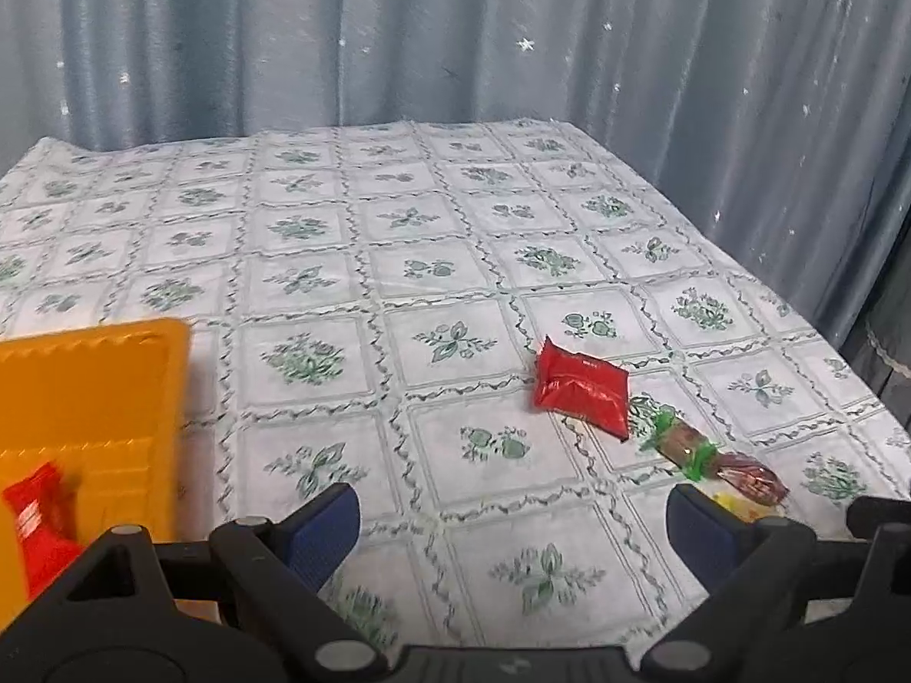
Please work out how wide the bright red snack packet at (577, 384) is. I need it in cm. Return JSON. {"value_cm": 3.7}
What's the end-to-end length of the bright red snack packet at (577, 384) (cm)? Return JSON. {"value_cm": 5.8}
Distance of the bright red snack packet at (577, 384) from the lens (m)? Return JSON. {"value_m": 0.334}
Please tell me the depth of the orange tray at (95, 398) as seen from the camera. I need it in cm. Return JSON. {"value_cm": 26.0}
